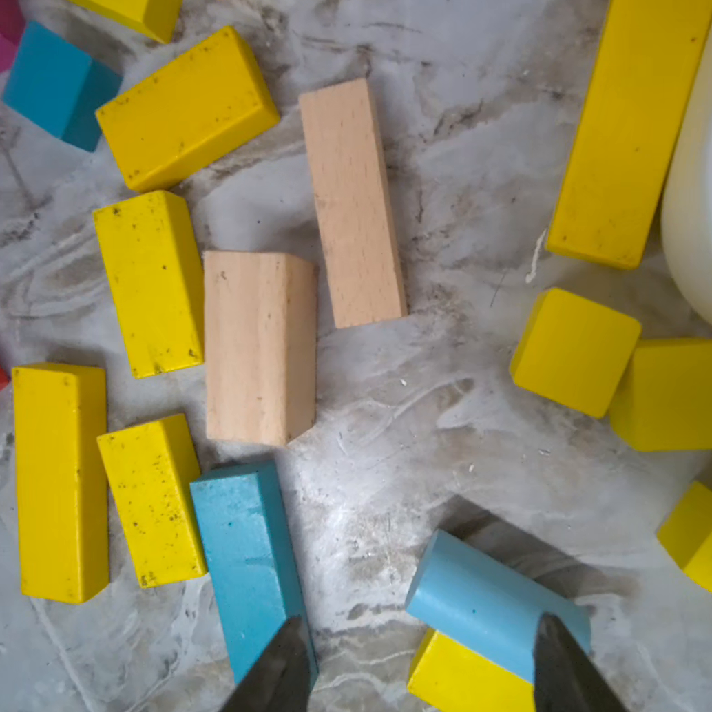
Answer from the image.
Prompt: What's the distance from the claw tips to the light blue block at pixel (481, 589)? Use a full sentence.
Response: Distance from the claw tips to the light blue block at pixel (481, 589) is estimated at 6.5 centimeters.

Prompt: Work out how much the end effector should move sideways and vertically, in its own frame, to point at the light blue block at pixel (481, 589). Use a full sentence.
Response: To line the gripper up with the light blue block at pixel (481, 589) in its own frame, it should move 1.9 centimeters right and 4.0 centimeters down.

